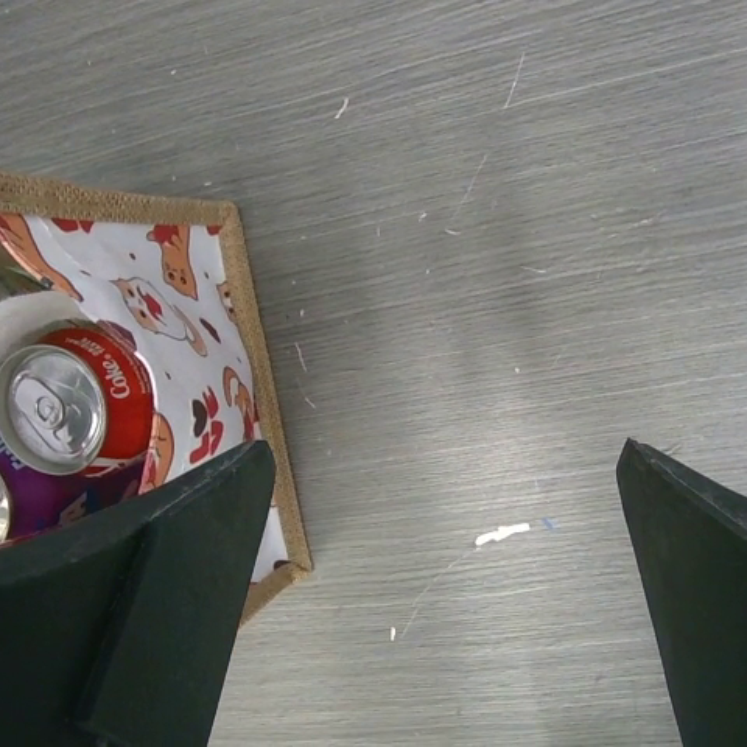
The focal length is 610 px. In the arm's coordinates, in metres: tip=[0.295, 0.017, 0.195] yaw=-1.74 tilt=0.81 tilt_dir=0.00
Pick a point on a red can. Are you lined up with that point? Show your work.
Red can: at (72, 400)
Spot straight below the gripper: (507, 387)
Offset right in the picture ~ -0.166 m
Offset up in the picture ~ 0.003 m
Picture right, in the arm's axes = (cos(yaw), sin(yaw)) = (cos(-1.74), sin(-1.74)) = (-0.168, -0.986)
Picture up, in the arm's axes = (-sin(yaw), cos(yaw)) = (0.986, -0.168)
Move = offset right * picture right + offset up * picture up = -0.166 * (-0.168, -0.986) + 0.003 * (0.986, -0.168) = (0.031, 0.163) m
Target = tip + move = (0.295, 0.017) + (0.031, 0.163) = (0.326, 0.180) m
Distance to move = sqrt(0.031**2 + 0.163**2) = 0.166 m
Lined up (within 0.02 m)? 0.166 >= 0.02, so no
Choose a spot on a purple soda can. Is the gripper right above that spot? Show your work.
Purple soda can: at (13, 501)
Spot straight below the gripper: (507, 387)
Offset right in the picture ~ -0.200 m
Offset up in the picture ~ -0.041 m
Picture right, in the arm's axes = (cos(yaw), sin(yaw)) = (cos(-1.74), sin(-1.74)) = (-0.168, -0.986)
Picture up, in the arm's axes = (-sin(yaw), cos(yaw)) = (0.986, -0.168)
Move = offset right * picture right + offset up * picture up = -0.200 * (-0.168, -0.986) + (-0.041) * (0.986, -0.168) = (-0.007, 0.204) m
Target = tip + move = (0.295, 0.017) + (-0.007, 0.204) = (0.288, 0.221) m
Distance to move = sqrt((-0.007)**2 + 0.204**2) = 0.204 m
Lined up (within 0.02 m)? 0.204 >= 0.02, so no
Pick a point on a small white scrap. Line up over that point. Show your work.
Small white scrap: at (511, 529)
Spot straight below the gripper: (507, 387)
Offset right in the picture ~ 0.002 m
Offset up in the picture ~ -0.079 m
Picture right, in the arm's axes = (cos(yaw), sin(yaw)) = (cos(-1.74), sin(-1.74)) = (-0.168, -0.986)
Picture up, in the arm's axes = (-sin(yaw), cos(yaw)) = (0.986, -0.168)
Move = offset right * picture right + offset up * picture up = 0.002 * (-0.168, -0.986) + (-0.079) * (0.986, -0.168) = (-0.078, 0.011) m
Target = tip + move = (0.295, 0.017) + (-0.078, 0.011) = (0.217, 0.028) m
Distance to move = sqrt((-0.078)**2 + 0.011**2) = 0.079 m
Lined up to begin with (within 0.02 m)? 0.079 >= 0.02, so no
